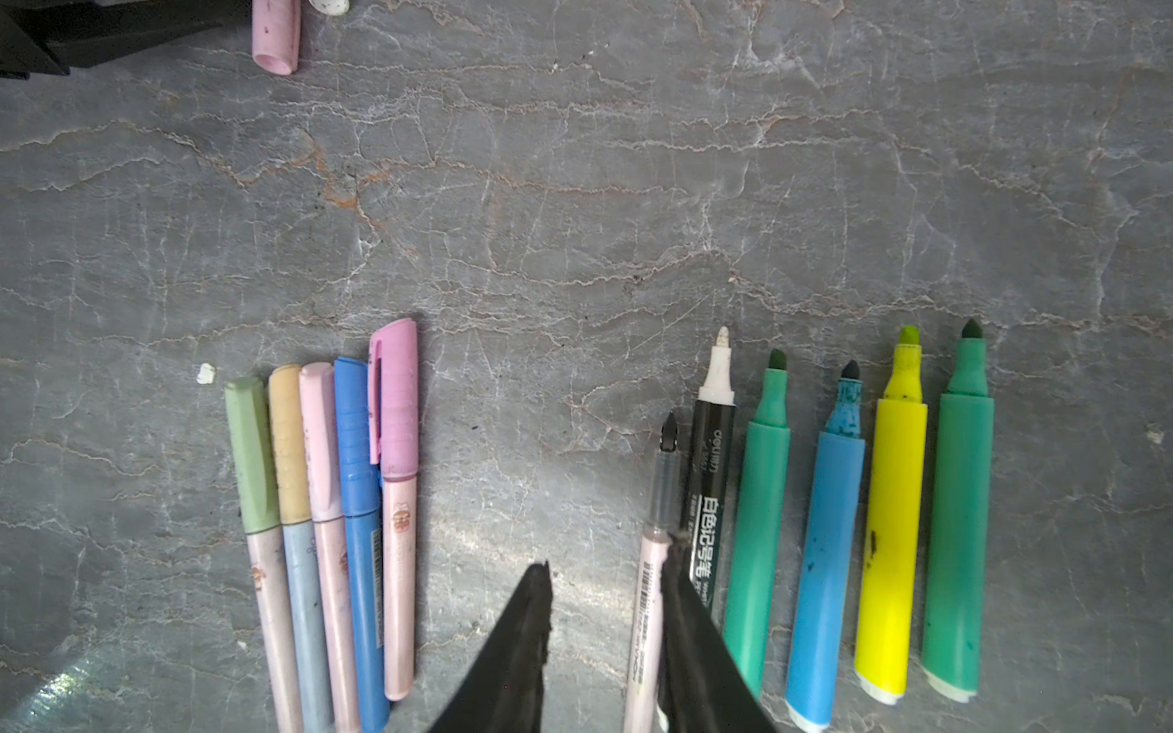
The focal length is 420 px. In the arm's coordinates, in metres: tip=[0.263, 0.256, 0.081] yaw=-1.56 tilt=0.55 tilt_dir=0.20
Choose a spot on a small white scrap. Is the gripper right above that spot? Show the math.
Small white scrap: at (205, 373)
Where the gripper would land: (616, 502)
Error right in the picture ≈ -0.177 m
Error up in the picture ≈ 0.049 m
Picture right, in the arm's axes = (cos(yaw), sin(yaw)) = (cos(-1.56), sin(-1.56)) = (0.011, -1.000)
Picture up, in the arm's axes = (-sin(yaw), cos(yaw)) = (1.000, 0.011)
Move = error right * picture right + error up * picture up = -0.177 * (0.011, -1.000) + 0.049 * (1.000, 0.011) = (0.047, 0.178) m
Goal = tip + move = (0.263, 0.256) + (0.047, 0.178) = (0.310, 0.434) m
Distance to move = sqrt(0.047^2 + 0.178^2) = 0.184 m
Lined up (within 0.02 m)? 0.184 >= 0.02, so no
